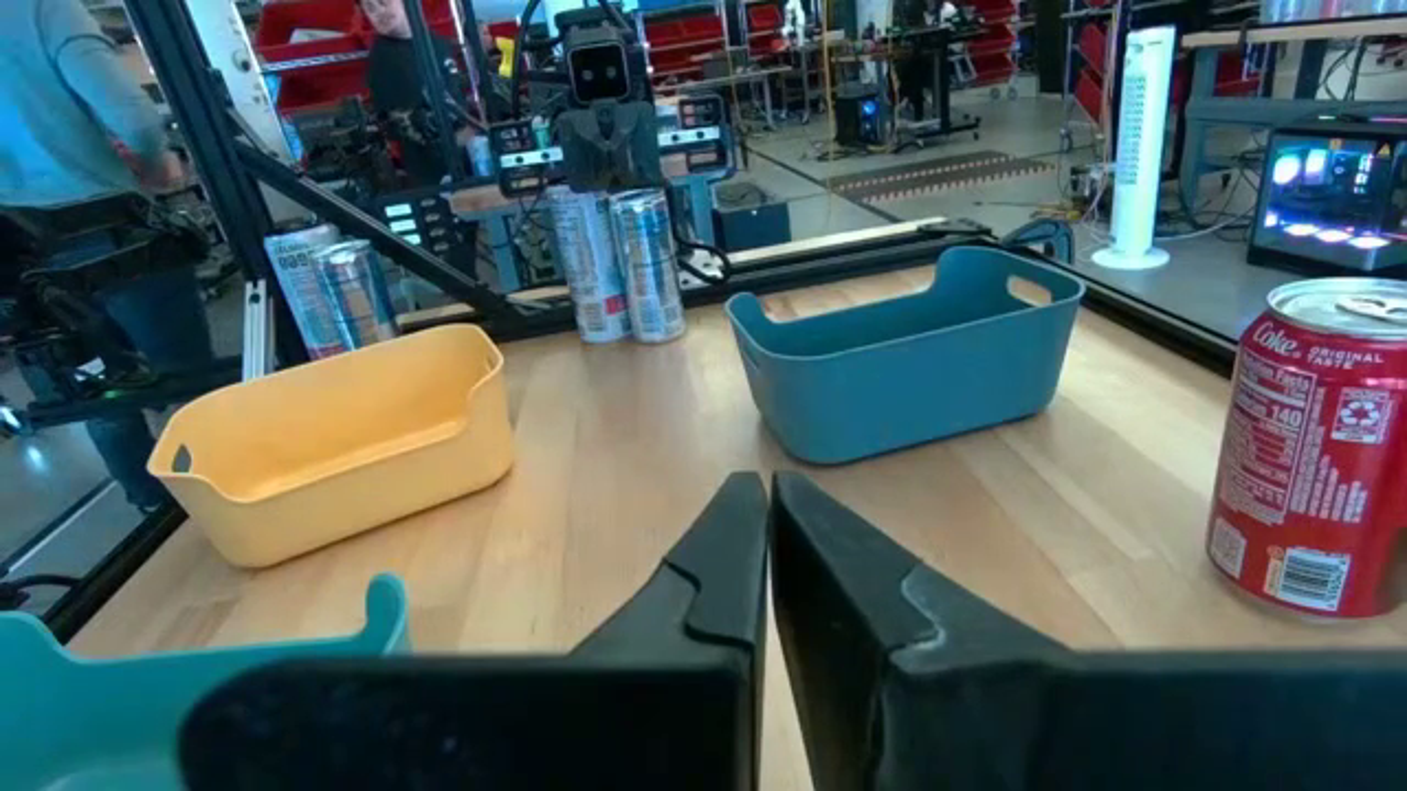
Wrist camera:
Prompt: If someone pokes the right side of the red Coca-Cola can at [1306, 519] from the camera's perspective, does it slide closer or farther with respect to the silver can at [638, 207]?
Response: Closer.

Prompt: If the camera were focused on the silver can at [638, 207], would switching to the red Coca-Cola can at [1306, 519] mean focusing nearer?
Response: Yes.

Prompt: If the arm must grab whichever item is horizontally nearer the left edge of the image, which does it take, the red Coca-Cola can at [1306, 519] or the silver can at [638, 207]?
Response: The silver can.

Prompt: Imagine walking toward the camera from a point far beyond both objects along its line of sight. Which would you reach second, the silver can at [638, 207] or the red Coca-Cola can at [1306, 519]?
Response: The red Coca-Cola can.

